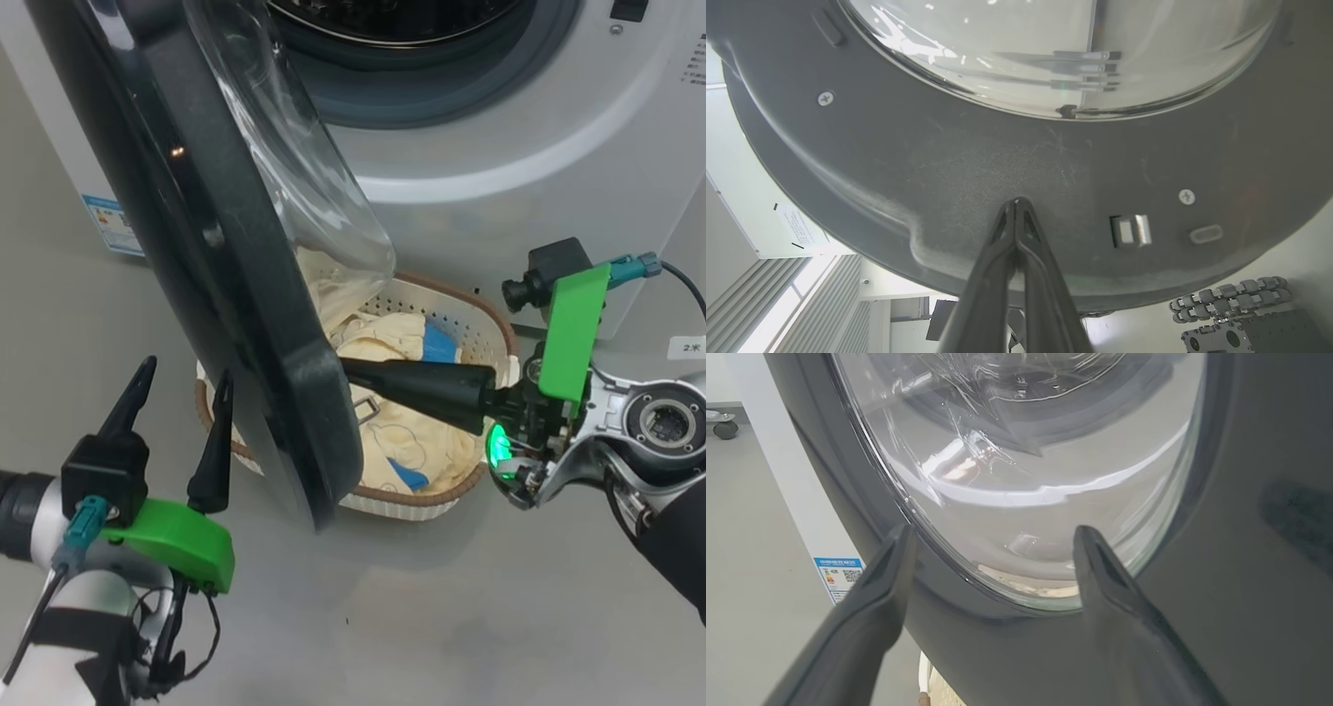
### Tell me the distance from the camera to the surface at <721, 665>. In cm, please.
58.5

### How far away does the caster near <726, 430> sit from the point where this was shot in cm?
107.9

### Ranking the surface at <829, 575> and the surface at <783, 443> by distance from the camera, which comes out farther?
surface at <829, 575>

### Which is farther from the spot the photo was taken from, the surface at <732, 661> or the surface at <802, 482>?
surface at <732, 661>

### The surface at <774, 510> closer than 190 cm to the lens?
Yep

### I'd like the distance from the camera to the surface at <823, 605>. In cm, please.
65.5

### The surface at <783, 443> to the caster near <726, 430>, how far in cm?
90.8

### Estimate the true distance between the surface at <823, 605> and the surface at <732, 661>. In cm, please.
14.2

